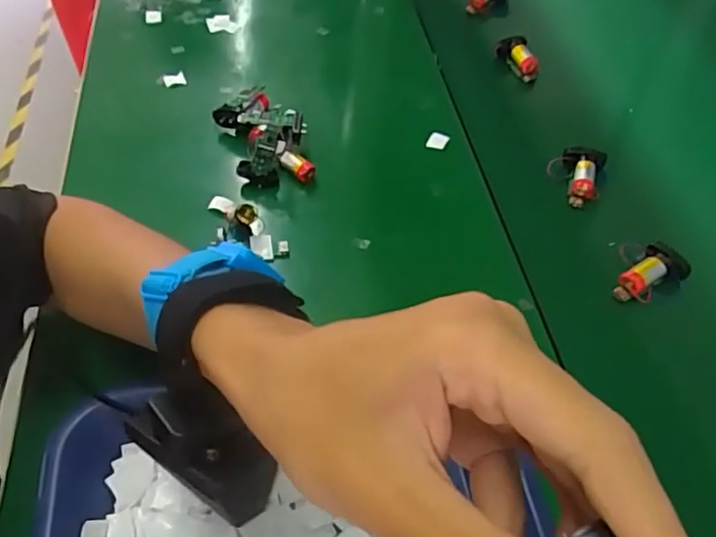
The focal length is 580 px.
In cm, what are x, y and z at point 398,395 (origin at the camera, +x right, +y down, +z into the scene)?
(1.0, 3.3, 15.2)

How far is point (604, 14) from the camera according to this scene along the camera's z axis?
2.652ft

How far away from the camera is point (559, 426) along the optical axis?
13.1 centimetres

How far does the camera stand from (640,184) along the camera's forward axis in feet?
3.12

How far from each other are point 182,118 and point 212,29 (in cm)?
14.2

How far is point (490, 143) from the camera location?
982 mm

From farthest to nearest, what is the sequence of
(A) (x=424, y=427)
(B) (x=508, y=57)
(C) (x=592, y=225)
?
1. (C) (x=592, y=225)
2. (B) (x=508, y=57)
3. (A) (x=424, y=427)

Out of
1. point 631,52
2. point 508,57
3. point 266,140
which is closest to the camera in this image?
point 266,140

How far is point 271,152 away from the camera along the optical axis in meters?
0.45

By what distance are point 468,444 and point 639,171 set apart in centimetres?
89.2

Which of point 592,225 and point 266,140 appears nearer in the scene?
point 266,140

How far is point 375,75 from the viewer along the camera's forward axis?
575mm

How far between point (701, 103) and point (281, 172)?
26.79 inches

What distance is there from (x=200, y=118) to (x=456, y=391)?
444 millimetres

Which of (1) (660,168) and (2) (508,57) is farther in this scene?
(1) (660,168)

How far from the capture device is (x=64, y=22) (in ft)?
4.37

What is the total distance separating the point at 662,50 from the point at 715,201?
0.28 metres

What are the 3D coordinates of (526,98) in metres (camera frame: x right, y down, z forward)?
(0.259, -0.262, 0.895)

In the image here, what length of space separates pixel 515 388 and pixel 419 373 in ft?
0.08

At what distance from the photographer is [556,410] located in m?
0.13

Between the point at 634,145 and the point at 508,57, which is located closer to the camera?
the point at 508,57

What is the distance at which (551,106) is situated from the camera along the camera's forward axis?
909mm

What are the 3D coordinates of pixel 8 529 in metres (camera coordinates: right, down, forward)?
(-0.193, 0.144, 0.320)
